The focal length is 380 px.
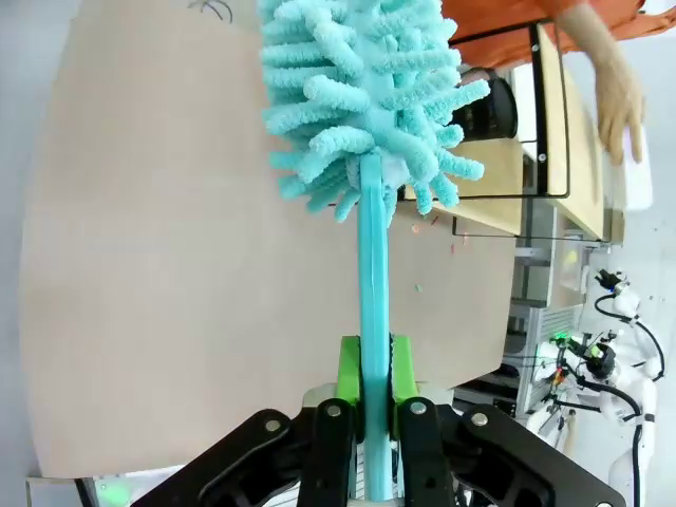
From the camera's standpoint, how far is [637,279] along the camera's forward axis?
2754 millimetres

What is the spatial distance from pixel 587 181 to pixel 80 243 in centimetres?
66.4

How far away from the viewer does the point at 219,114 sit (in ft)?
1.489

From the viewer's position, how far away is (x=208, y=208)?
458 mm

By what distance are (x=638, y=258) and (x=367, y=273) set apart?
379.3 cm

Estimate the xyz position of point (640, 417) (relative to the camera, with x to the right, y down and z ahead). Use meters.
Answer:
(0.845, 0.443, 0.767)

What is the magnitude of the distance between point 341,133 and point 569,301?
7.971 ft

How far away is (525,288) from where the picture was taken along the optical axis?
3.539 meters

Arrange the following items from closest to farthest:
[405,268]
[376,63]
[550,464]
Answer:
[550,464] → [376,63] → [405,268]

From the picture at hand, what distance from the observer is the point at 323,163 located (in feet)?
0.413

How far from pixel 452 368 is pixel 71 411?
0.818 m

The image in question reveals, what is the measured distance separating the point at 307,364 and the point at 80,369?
33.9 centimetres

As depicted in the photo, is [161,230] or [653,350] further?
[653,350]

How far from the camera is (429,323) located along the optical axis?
0.811 metres

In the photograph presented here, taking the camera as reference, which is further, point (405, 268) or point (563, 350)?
point (563, 350)

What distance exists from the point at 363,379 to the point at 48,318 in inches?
15.10

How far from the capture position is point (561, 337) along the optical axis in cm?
224.8

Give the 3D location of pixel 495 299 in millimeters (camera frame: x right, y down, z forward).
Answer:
(456, 116, 1046)

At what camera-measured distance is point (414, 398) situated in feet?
0.350

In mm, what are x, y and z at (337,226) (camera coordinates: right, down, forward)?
(-2, -52, 608)

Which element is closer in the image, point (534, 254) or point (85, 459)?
point (85, 459)

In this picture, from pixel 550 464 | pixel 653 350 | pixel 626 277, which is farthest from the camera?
pixel 626 277

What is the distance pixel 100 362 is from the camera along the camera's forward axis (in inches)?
14.66
